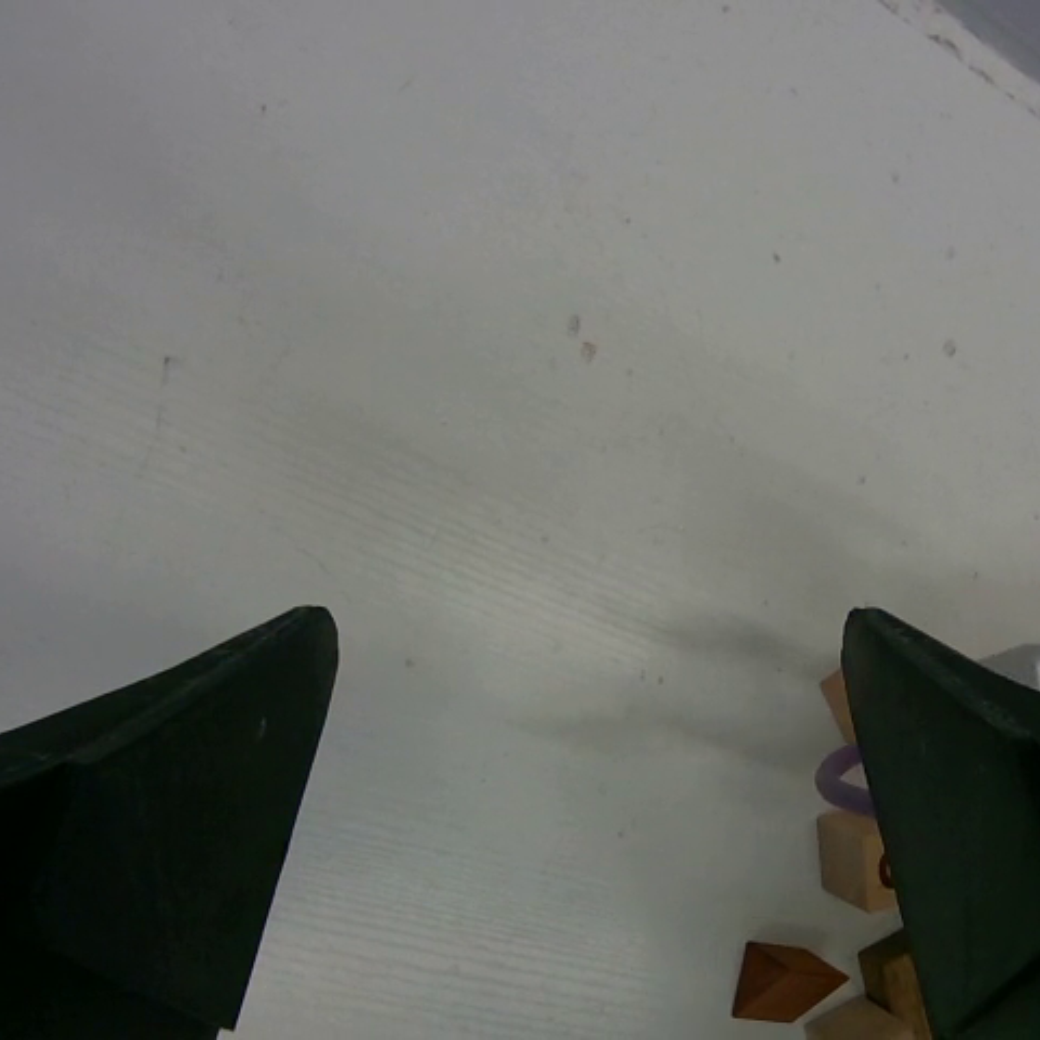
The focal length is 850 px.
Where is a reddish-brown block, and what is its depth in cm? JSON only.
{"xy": [787, 978], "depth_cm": 31.4}
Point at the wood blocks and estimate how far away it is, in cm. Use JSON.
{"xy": [856, 861], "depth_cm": 32.3}
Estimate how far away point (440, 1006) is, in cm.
28.1
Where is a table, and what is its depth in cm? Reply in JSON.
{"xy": [462, 328], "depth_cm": 30.4}
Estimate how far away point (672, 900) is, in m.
0.316
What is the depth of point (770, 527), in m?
0.346
